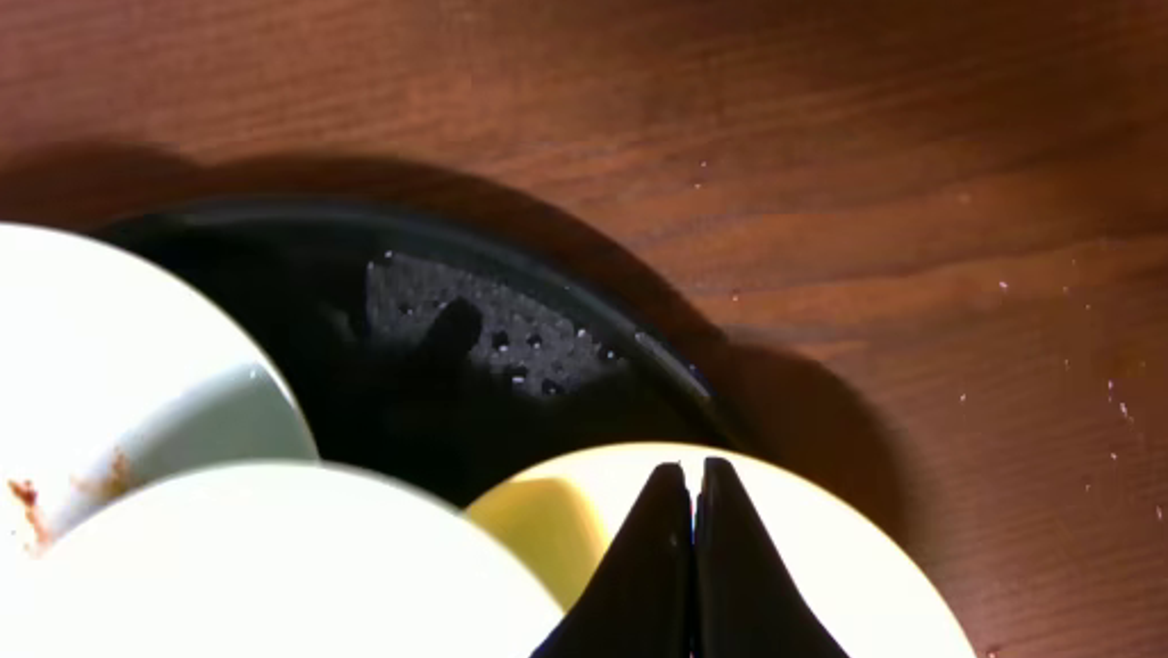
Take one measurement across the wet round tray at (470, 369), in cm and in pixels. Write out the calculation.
Real size ≈ 19.1 cm
Opposite edges: (102, 238), (670, 441)
Size in the image = sqrt((670 - 102)^2 + (441 - 238)^2) = 603 px
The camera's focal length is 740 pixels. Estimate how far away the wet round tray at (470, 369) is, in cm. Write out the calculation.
Distance = focal length * real size / size in the image = 740 * 19.1 / 603 = 23.4 cm
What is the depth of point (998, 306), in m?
0.251
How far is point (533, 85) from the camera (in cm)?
25.1
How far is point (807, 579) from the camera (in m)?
0.224
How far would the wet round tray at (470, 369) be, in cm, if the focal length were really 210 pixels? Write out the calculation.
Distance = focal length * real size / size in the image = 210 * 19.1 / 603 = 6.7 cm
